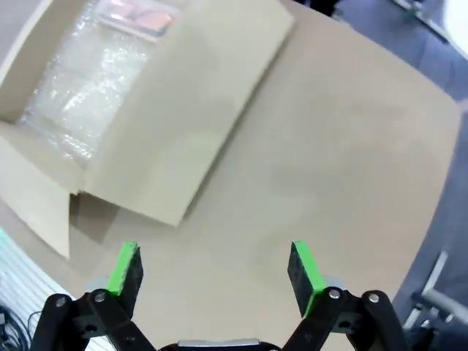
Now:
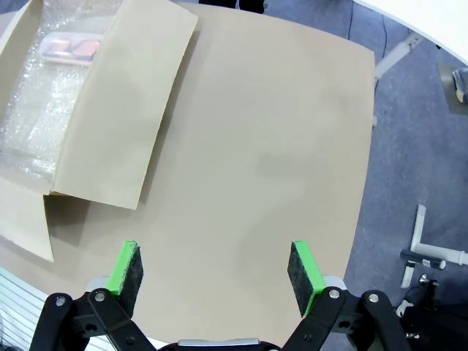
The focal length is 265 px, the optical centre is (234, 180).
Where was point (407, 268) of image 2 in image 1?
[414, 310]
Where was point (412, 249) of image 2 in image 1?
[424, 293]
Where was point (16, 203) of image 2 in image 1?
[38, 190]
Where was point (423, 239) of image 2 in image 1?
[437, 286]
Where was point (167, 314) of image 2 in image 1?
[185, 335]
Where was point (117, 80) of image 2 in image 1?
[188, 71]
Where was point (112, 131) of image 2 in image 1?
[170, 133]
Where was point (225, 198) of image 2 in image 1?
[281, 235]
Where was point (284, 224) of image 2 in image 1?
[335, 274]
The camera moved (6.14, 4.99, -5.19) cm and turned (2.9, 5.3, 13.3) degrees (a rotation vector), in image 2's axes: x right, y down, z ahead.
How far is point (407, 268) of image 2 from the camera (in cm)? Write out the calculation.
In image 1: (414, 310)
Lens distortion: too large to triangulate
Estimated depth ~ 124.5 cm
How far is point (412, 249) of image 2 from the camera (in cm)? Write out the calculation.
In image 1: (424, 293)
Lens distortion: too large to triangulate
Estimated depth ~ 125.7 cm
